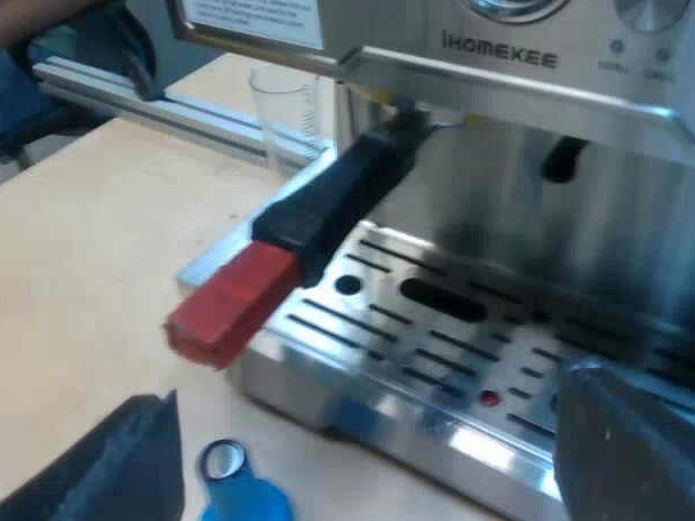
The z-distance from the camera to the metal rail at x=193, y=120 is 66.1 cm.
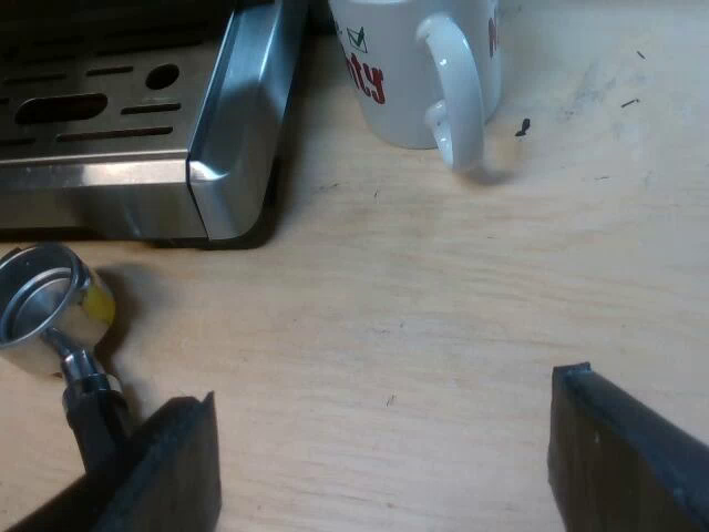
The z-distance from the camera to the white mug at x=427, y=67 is 31.8 cm.
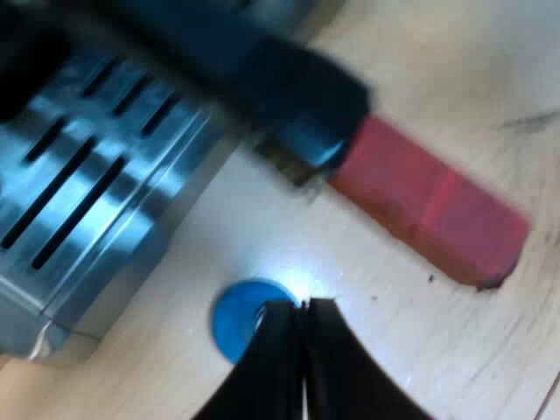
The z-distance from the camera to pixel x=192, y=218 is 30.3 cm.
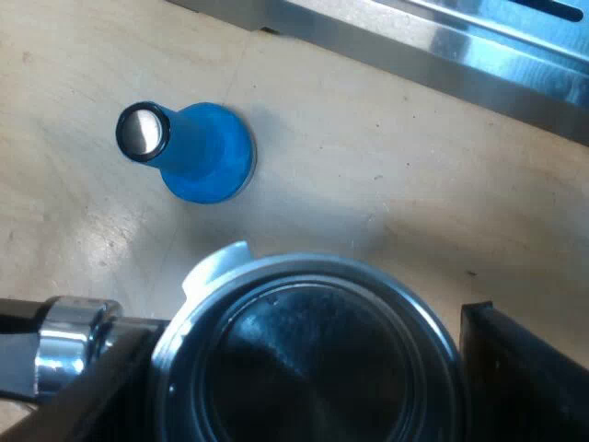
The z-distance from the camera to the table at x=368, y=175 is 27.3 cm.
